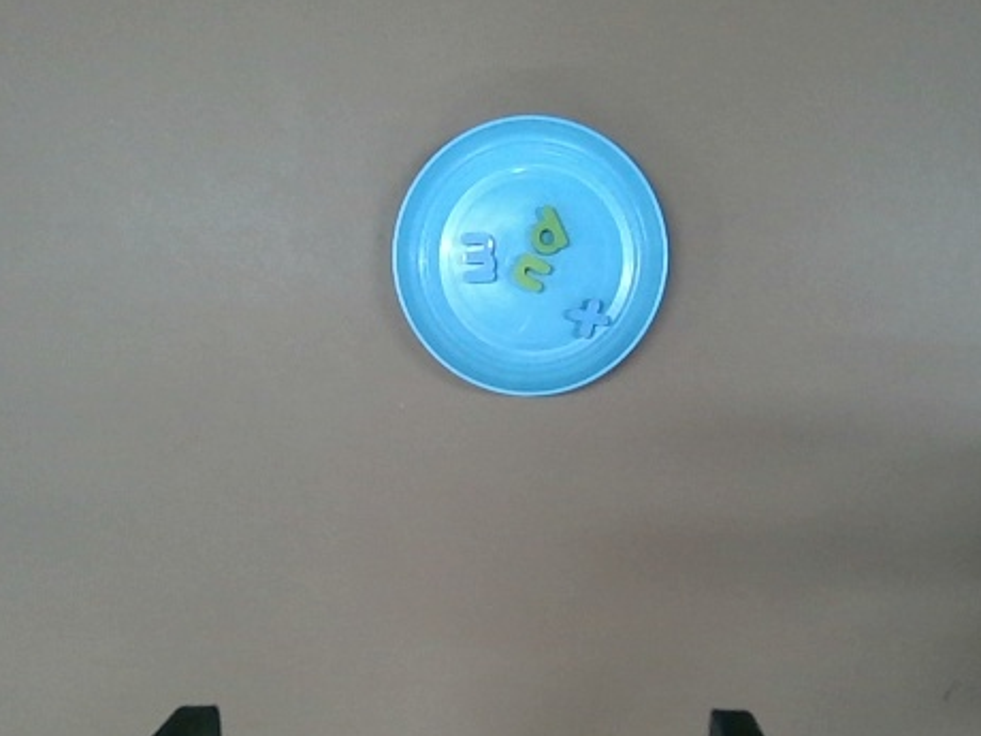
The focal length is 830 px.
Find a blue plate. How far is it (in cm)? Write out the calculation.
Location: (532, 231)
Endpoints: (529, 118), (529, 393)
Span in the image = 393 − 118 = 275 px
Actual span ≈ 19.7 cm
Depth = focal length × actual span / span in the image = 830 × 19.7 / 275 = 59.5 cm
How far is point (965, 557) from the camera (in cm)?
64.8
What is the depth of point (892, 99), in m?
0.593
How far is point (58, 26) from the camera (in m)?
0.605
